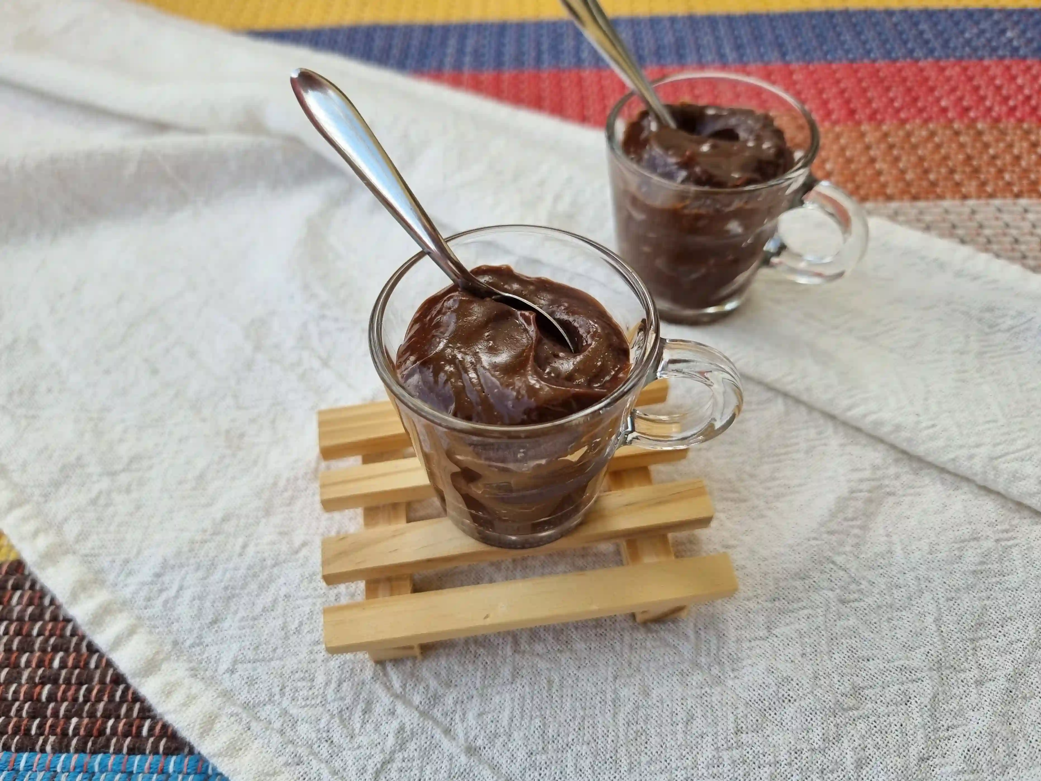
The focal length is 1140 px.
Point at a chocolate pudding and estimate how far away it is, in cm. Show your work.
Pixel: (513, 395)
Endpoints: (499, 266), (530, 543)
Apparent size = √((530 − 499)² + (543 − 266)²) = 279 px
Real size ≈ 5.6 cm
Depth = focal length × real size / apparent size = 1140 × 5.6 / 279 = 22.9 cm
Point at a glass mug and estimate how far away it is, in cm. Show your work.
Pixel: (575, 443)
Endpoints: (403, 419), (728, 362)
Apparent size = √((728 − 403)² + (419 − 362)²) = 330 px
Real size ≈ 7.0 cm
Depth = focal length × real size / apparent size = 1140 × 7.0 / 330 = 24.2 cm
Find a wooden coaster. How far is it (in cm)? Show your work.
Pixel: (453, 548)
Endpoints: (322, 542), (728, 557)
Apparent size = √((728 − 322)² + (557 − 542)²) = 406 px
Real size ≈ 8.9 cm
Depth = focal length × real size / apparent size = 1140 × 8.9 / 406 = 25.0 cm
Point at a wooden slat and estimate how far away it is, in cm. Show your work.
Pixel: (526, 603)
Endpoints: (326, 631), (732, 575)
Apparent size = √((732 − 326)² + (631 − 575)²) = 410 px
Real size ≈ 8.6 cm
Depth = focal length × real size / apparent size = 1140 × 8.6 / 410 = 23.9 cm
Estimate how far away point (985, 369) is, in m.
0.296
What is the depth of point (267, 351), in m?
0.313
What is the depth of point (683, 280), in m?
0.308
